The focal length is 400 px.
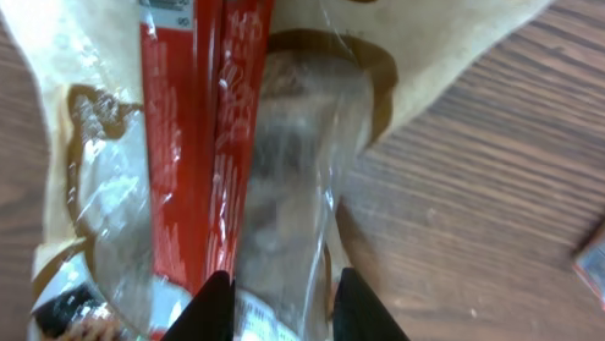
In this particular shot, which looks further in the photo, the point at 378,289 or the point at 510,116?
the point at 378,289

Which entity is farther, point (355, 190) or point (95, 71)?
point (355, 190)

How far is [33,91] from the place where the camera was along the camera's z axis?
135 mm

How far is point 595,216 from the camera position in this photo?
15.0cm

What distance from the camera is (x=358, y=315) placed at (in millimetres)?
66

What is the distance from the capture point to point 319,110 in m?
0.12

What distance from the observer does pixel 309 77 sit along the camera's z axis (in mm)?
113

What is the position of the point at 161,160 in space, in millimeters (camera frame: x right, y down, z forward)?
(-37, -3, 102)

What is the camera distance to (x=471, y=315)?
181 mm

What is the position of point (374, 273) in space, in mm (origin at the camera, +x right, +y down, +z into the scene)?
(30, 43, 172)

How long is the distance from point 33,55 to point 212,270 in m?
0.09

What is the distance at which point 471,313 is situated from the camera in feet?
0.59

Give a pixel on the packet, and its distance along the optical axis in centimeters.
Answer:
(202, 114), 9.6 centimeters

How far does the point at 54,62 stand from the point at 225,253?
8.1 centimetres

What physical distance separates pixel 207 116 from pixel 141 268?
0.226 ft

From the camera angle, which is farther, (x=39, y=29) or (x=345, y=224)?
(x=345, y=224)

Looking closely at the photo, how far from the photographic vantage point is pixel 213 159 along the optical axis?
102 mm
